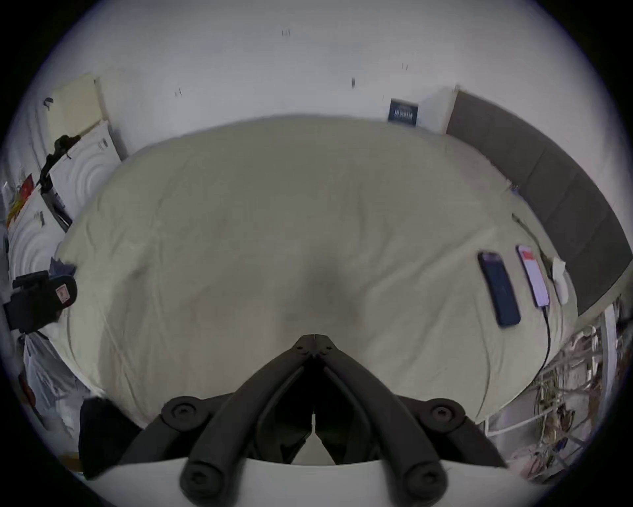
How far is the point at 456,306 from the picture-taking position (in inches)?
8.66

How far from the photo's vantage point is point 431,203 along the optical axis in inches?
13.53

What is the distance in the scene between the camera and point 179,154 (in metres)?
0.529

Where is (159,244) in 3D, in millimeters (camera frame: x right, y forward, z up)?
(-299, 275, 19)

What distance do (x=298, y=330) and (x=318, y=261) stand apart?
99 mm

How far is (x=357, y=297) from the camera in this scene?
23.3 cm

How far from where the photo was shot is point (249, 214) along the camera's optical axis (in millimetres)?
316

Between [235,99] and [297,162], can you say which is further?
[235,99]

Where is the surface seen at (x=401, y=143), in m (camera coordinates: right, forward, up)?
(0.293, 0.537, 0.383)

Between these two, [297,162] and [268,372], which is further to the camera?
[297,162]

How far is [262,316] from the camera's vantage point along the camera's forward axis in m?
0.216

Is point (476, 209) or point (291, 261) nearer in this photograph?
point (291, 261)

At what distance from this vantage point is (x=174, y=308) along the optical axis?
20.9cm

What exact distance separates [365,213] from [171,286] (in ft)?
1.128

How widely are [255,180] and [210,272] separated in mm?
231

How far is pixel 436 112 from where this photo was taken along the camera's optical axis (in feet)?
2.489

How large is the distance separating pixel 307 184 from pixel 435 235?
26.7 centimetres

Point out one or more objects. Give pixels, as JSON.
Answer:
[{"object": "cloth", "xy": [61, 266]}, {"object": "white charger", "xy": [559, 280]}, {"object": "grey headboard", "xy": [547, 179]}]
